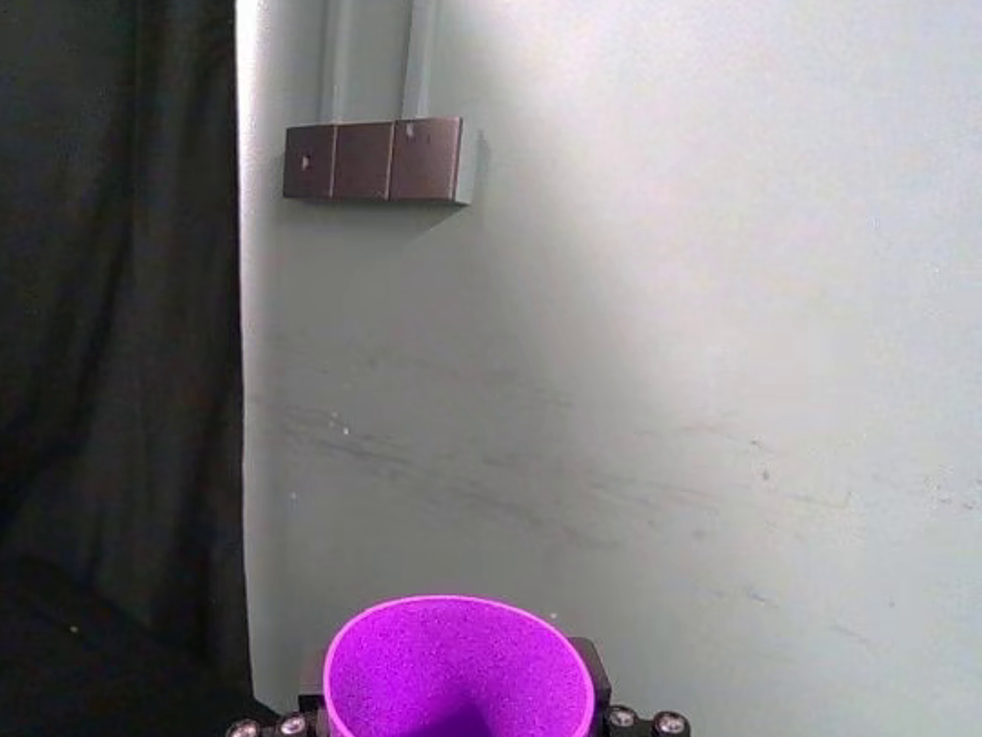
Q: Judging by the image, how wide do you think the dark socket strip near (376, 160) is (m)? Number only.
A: 0.091
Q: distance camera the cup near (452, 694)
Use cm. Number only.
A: 16.2
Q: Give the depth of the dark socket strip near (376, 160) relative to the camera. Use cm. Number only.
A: 83.5
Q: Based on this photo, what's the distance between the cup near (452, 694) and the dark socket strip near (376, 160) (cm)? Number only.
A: 76.1
